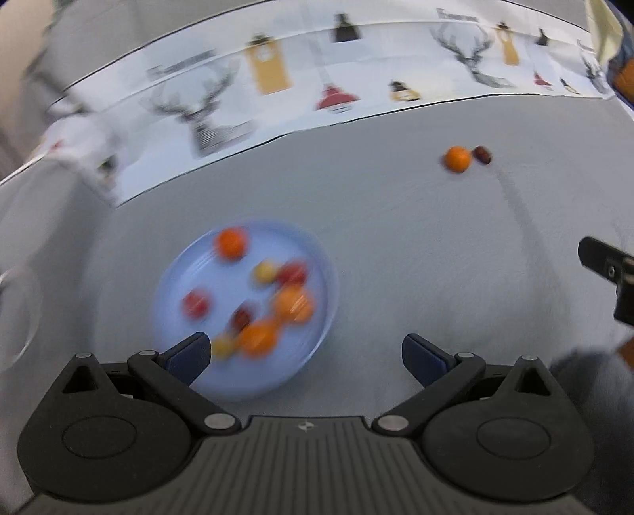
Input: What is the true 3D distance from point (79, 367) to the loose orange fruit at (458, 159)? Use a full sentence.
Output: From point (79, 367) to the loose orange fruit at (458, 159) it is 433mm.
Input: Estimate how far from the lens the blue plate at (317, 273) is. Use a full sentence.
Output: The depth at the blue plate at (317, 273) is 294mm.
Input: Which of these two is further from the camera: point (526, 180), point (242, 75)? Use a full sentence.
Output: Seen from the camera, of point (526, 180) and point (242, 75) the further one is point (242, 75).
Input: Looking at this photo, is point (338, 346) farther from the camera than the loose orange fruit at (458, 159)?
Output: no
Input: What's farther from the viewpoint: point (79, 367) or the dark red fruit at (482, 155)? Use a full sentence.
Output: Of point (79, 367) and the dark red fruit at (482, 155), the camera is farther from the dark red fruit at (482, 155).
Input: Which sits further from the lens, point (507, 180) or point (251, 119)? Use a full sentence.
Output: Looking at point (251, 119) and point (507, 180), the one further back is point (251, 119).
